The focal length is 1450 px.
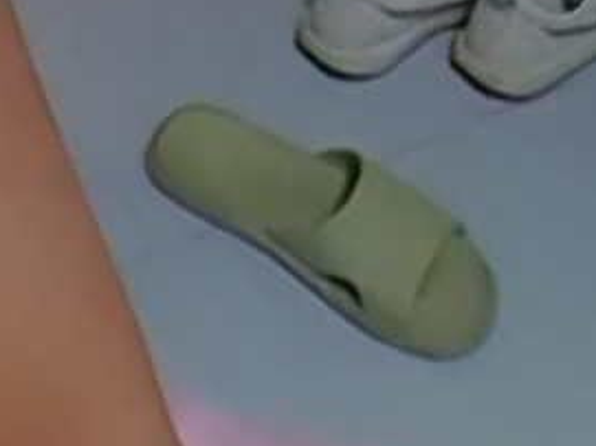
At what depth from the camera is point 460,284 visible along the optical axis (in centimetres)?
90.5

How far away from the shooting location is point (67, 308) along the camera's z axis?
0.281 meters

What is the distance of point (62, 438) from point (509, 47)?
73.4cm

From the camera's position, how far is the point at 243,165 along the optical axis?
0.941 metres

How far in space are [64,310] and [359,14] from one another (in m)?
0.711

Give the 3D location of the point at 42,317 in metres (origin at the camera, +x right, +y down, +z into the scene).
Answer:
(-0.048, 0.018, 0.275)

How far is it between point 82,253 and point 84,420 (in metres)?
0.034

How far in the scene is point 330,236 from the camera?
88.6 centimetres

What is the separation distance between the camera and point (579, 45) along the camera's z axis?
971 mm

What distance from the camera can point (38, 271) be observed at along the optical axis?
270 mm

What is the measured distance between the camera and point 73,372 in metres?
0.286

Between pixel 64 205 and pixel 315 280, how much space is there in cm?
62.7

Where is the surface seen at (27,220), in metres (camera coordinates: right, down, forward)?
(-0.049, 0.000, 0.262)

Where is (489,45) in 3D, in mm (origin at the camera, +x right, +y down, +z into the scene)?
(130, -121, 980)

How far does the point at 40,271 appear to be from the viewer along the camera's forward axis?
27.0cm

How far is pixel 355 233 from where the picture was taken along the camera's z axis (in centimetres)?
88.7
